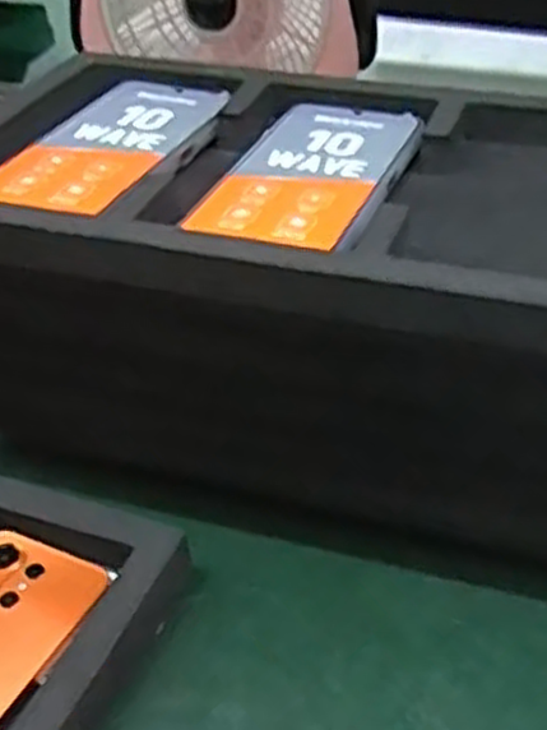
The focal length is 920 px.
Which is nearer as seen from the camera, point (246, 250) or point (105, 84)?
point (246, 250)

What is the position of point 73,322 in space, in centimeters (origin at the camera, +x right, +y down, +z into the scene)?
(-9.8, -2.0, 45.6)

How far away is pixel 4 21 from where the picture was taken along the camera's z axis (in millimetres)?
1376

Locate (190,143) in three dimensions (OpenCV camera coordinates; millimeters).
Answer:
(-45, -120, 513)

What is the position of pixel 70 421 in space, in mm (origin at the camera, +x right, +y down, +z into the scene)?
(-117, 33, 530)

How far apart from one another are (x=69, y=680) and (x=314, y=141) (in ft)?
0.99

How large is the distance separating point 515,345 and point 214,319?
135 millimetres

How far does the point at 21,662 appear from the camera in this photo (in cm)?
42.1

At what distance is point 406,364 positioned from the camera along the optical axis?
39.3 cm

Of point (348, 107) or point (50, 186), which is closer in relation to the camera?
point (50, 186)

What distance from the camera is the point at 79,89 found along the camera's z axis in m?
0.56

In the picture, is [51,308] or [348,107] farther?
[348,107]

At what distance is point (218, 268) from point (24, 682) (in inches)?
8.19

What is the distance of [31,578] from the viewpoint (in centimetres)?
46.4

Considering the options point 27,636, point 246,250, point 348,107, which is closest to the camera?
point 246,250

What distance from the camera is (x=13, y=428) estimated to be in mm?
555

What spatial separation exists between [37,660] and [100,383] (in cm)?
14.8

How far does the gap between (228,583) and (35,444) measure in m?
0.16

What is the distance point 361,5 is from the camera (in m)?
0.78

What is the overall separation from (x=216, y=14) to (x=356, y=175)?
36.3 centimetres

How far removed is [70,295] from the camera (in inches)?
17.15

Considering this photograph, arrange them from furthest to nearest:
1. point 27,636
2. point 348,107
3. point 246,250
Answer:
point 348,107, point 27,636, point 246,250

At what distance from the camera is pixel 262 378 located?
44.2 centimetres
